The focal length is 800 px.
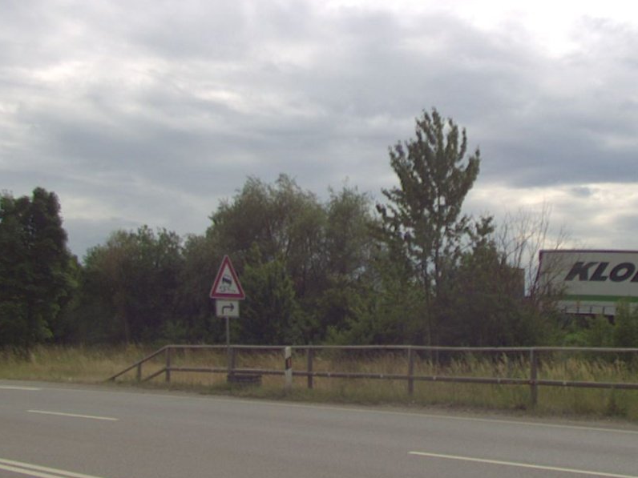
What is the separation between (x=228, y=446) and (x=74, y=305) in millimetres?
45118

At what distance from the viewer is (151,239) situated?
50.8 meters

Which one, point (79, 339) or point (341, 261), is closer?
point (341, 261)

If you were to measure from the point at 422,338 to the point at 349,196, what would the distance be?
13.6 m

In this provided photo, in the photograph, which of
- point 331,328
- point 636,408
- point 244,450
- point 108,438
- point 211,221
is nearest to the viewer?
point 244,450

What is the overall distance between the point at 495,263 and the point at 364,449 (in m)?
19.1

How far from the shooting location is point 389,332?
3137cm

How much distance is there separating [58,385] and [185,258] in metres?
24.3

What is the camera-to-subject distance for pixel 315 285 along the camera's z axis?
144 ft

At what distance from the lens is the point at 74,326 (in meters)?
52.5

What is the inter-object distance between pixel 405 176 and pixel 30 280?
19612 millimetres

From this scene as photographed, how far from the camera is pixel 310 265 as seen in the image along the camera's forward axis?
44.0m

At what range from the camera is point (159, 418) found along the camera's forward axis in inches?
556

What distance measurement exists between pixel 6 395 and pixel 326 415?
10686 millimetres

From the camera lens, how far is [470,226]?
93.2 feet

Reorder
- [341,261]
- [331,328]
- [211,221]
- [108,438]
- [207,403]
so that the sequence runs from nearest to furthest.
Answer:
[108,438]
[207,403]
[331,328]
[341,261]
[211,221]

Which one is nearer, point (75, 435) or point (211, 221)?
point (75, 435)

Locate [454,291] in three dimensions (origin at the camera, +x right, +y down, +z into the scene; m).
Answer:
(5.63, 2.09, 33.04)

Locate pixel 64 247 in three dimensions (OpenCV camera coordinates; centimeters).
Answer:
(-1245, 46, 3957)

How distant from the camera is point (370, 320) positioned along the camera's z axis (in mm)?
32350

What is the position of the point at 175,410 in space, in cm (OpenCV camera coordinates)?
(-286, 330, 1565)

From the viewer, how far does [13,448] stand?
1034 centimetres

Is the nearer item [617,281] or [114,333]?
[617,281]
